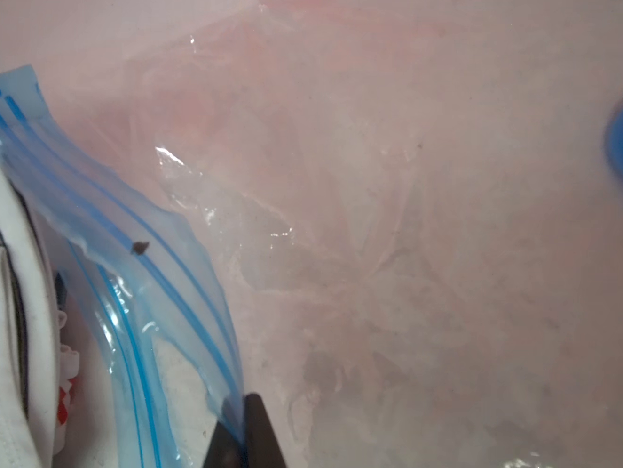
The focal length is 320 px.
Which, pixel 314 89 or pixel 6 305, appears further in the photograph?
pixel 314 89

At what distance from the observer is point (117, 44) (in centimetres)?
22.3

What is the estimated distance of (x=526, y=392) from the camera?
0.142 m

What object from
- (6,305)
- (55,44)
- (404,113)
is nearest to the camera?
(6,305)

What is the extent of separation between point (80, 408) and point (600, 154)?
27.6cm

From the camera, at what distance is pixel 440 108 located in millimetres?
176

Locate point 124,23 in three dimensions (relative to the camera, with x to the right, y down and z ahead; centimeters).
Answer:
(-15.1, -16.0, 22.9)

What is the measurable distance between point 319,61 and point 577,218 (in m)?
0.140

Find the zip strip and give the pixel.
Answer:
[123, 222]

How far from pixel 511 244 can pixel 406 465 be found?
0.315 ft

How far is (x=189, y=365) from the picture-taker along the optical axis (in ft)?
0.515

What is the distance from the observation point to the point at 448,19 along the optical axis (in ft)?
0.619

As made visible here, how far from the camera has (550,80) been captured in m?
0.173

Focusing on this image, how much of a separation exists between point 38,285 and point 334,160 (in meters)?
0.157

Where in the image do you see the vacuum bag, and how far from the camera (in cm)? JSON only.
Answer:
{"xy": [391, 193], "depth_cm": 16.7}

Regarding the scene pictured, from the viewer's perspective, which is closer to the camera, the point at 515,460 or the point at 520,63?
the point at 515,460

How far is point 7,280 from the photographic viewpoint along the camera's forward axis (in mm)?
116

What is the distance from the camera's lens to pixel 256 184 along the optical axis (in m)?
0.176

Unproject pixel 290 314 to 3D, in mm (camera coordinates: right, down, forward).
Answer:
(-12, 37, 157)
